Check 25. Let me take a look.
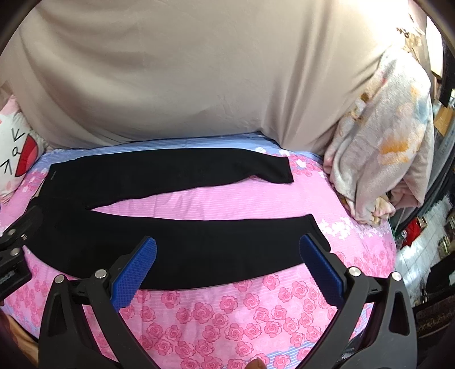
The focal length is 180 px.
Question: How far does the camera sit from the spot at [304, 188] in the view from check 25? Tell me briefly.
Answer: Approximately 48.9 cm.

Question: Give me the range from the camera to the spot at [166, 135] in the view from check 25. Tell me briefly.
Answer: That's 42.5 cm.

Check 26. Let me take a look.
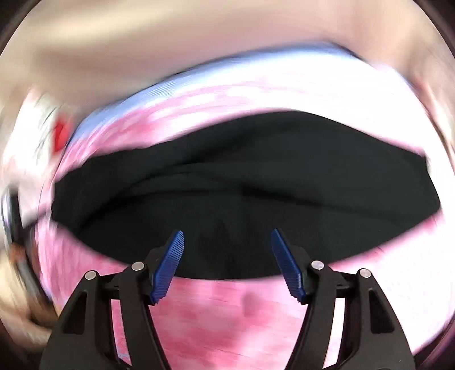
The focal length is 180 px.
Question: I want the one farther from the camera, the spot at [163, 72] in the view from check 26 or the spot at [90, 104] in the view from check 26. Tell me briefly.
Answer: I think the spot at [90, 104] in the view from check 26.

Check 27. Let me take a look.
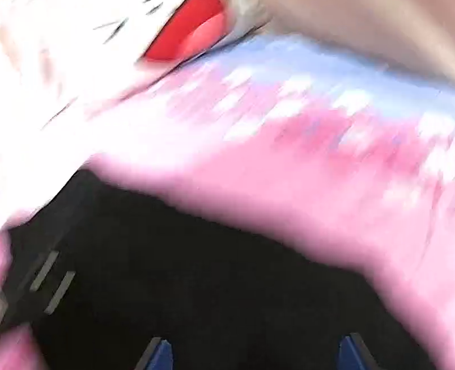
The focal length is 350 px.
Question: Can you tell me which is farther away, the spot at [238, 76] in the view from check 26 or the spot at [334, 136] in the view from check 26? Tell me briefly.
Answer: The spot at [238, 76] in the view from check 26.

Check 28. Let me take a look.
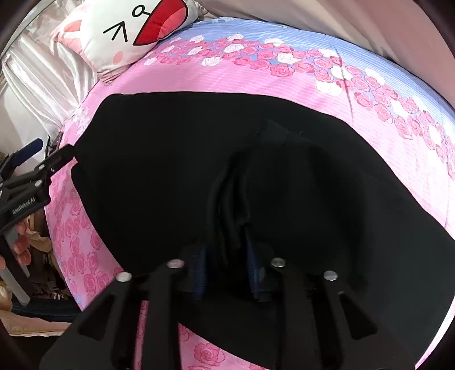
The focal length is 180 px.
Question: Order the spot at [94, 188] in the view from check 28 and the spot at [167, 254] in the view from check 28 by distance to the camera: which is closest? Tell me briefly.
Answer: Looks like the spot at [167, 254] in the view from check 28.

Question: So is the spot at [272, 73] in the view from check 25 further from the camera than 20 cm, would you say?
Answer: Yes

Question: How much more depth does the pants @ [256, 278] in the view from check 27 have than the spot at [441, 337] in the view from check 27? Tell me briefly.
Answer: It's 7.0 cm deeper.

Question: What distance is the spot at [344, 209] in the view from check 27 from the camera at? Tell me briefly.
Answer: 27.3 cm, roughly.

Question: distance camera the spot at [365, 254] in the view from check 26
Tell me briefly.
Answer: The spot at [365, 254] in the view from check 26 sits about 14.8 cm away.

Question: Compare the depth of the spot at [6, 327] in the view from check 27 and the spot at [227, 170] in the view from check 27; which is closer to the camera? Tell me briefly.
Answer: The spot at [6, 327] in the view from check 27 sits closer.

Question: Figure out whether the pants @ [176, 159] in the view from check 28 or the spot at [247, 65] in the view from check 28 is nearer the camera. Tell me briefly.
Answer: Looks like the pants @ [176, 159] in the view from check 28.

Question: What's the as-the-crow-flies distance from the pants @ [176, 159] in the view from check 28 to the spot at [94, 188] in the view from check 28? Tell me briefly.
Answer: Looks like 13.5 cm.

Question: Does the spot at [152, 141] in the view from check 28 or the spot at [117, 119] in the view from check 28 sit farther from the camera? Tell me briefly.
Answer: The more distant is the spot at [117, 119] in the view from check 28.

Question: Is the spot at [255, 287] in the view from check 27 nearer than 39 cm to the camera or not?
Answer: Yes

